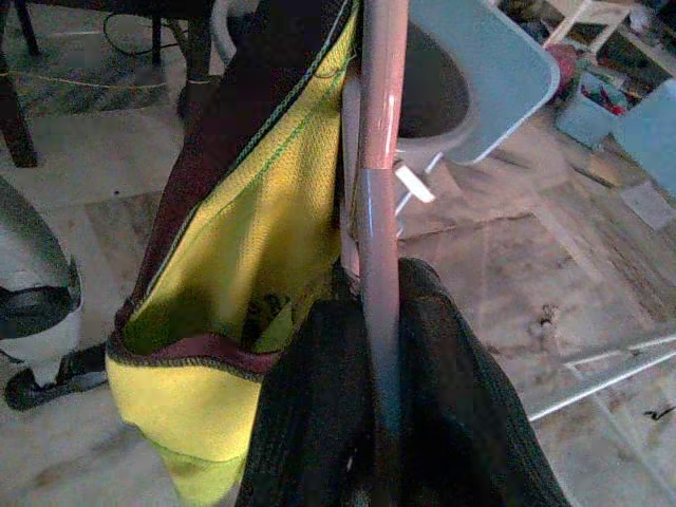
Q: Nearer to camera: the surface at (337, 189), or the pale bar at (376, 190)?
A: The pale bar at (376, 190)
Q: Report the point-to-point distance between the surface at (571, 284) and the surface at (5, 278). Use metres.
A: 1.306m
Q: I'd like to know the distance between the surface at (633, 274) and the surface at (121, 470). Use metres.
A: 1.489m
